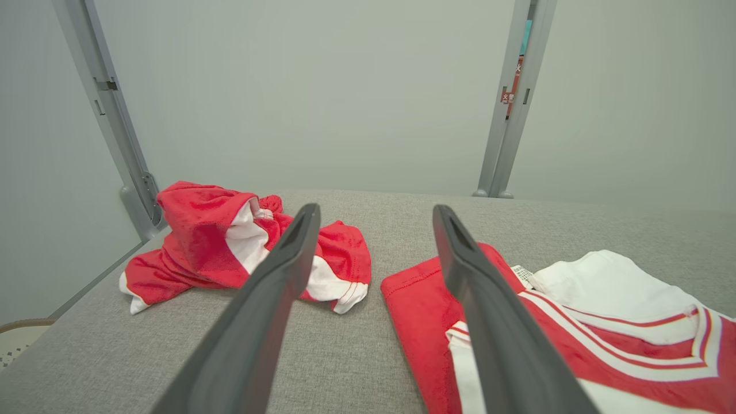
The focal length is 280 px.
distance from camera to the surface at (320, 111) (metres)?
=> 0.680 m
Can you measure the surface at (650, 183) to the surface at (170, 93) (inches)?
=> 48.3 in
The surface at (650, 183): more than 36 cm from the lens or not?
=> yes
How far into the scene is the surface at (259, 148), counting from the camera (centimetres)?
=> 74.1 cm
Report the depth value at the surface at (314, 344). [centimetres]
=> 21.7 cm
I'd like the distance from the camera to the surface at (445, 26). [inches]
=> 22.5 in
